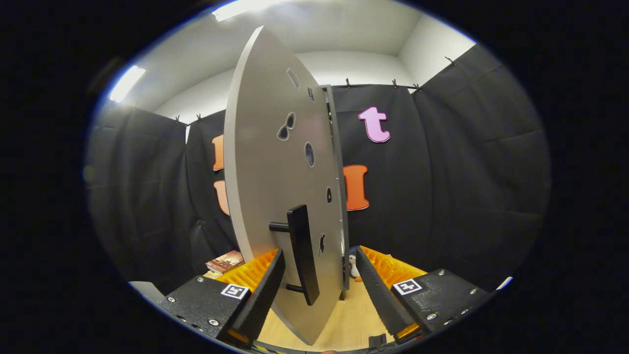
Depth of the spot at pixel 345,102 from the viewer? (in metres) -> It's 0.907 m away.
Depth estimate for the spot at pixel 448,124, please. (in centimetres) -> 65.0 cm from the camera.
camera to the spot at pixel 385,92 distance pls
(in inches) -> That's 34.2 in.
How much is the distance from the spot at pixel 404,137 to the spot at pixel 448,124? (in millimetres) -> About 320 mm, straight-line.
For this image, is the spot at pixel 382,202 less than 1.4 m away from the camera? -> yep
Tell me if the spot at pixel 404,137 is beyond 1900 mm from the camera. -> nope
